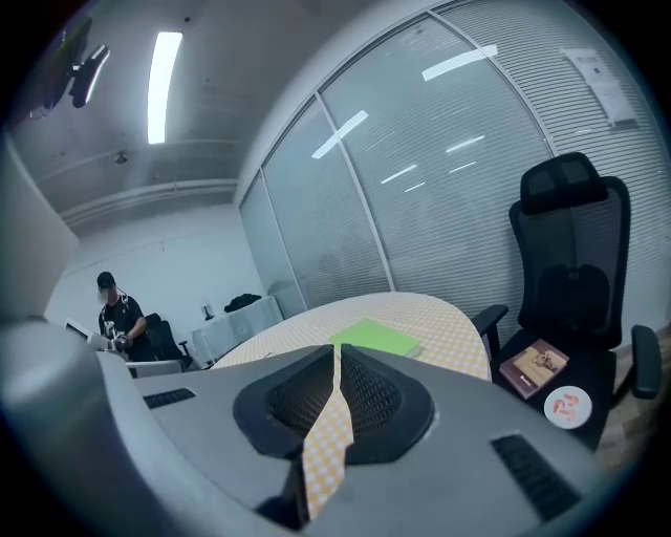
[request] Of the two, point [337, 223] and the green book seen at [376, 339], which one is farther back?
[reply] point [337, 223]
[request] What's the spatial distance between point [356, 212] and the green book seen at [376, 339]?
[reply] 86.8 cm
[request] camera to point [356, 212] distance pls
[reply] 104.8 cm
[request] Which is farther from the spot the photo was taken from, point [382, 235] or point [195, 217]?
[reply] point [195, 217]
